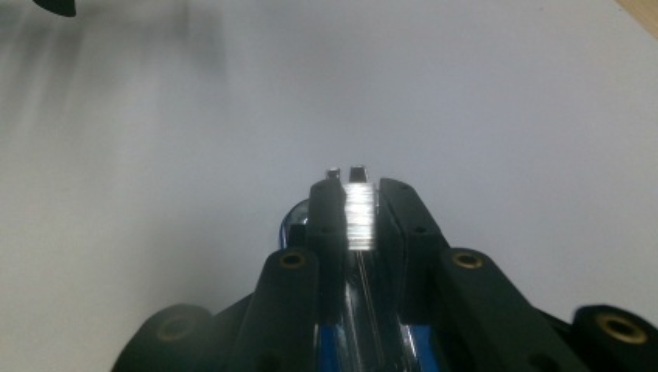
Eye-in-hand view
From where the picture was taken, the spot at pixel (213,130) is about 189 mm away.
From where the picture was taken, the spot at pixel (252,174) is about 172 mm away.
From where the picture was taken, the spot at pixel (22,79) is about 217 mm away.
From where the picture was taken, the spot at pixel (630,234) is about 148 mm away.
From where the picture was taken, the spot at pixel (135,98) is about 205 mm away.
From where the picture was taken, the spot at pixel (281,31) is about 240 mm away.
